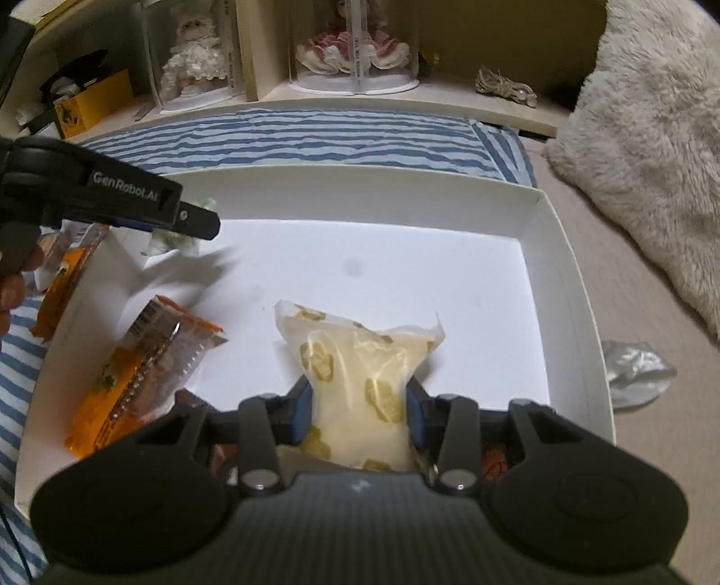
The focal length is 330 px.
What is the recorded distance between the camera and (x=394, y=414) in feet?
0.397

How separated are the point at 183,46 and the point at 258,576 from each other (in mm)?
590

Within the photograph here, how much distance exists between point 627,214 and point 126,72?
987mm

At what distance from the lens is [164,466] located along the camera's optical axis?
53mm

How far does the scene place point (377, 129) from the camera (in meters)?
0.342

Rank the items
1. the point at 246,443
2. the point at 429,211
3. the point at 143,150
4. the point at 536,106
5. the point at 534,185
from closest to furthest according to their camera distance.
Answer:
the point at 246,443 < the point at 429,211 < the point at 534,185 < the point at 143,150 < the point at 536,106

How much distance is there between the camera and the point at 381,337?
0.456 feet

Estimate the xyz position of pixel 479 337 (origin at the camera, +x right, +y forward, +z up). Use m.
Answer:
(0.075, 0.204, -0.020)

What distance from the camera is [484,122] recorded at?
1.260 feet

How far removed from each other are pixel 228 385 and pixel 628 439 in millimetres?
279

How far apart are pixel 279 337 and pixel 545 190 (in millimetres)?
320

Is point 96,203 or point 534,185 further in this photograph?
point 534,185

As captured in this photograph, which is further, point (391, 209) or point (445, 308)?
point (391, 209)

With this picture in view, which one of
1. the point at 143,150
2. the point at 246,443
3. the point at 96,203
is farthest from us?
the point at 143,150

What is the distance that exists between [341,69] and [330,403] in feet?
1.444

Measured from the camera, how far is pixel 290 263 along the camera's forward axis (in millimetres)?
236

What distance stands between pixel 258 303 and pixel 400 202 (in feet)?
0.413

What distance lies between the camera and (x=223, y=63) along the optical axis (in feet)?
1.229

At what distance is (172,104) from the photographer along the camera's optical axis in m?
0.402

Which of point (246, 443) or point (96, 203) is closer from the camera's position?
point (246, 443)

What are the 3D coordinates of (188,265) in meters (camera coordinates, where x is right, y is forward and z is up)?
(-0.134, 0.236, 0.031)

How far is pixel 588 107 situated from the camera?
0.263 metres

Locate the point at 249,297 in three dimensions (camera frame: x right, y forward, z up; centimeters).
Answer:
(-7.5, 21.9, 0.5)
